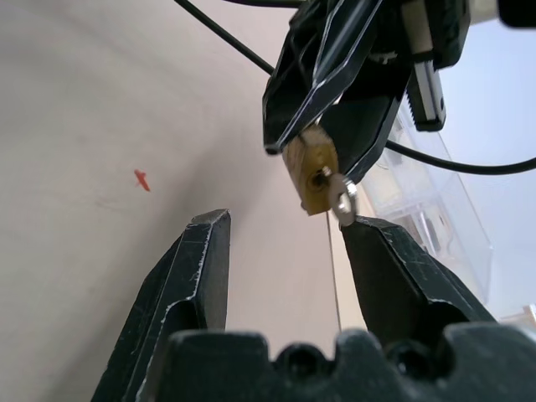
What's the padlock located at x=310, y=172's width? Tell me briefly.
Around 14 millimeters, I'd say.
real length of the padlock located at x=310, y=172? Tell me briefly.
Around 23 millimeters, longest side.
